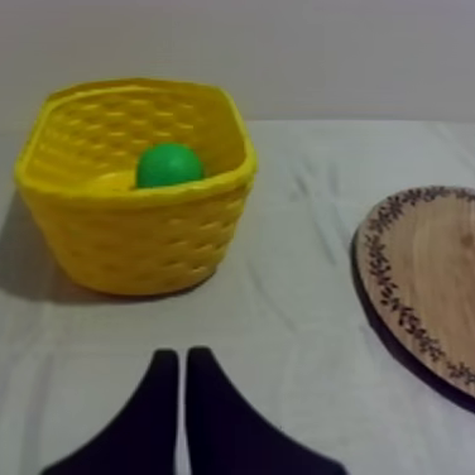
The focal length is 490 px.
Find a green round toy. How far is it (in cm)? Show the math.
Pixel: (169, 166)
Opposite edges: (136, 167), (200, 161)
Size in pixels = √((200 - 136)² + (167 - 161)²) = 64 px
Real size ≈ 6.5 cm
Depth = focal length × real size / size in pixels = 490 × 6.5 / 64 = 49.8 cm
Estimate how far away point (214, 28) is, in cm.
61.3
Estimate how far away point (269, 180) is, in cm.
56.3
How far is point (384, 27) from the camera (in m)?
0.609
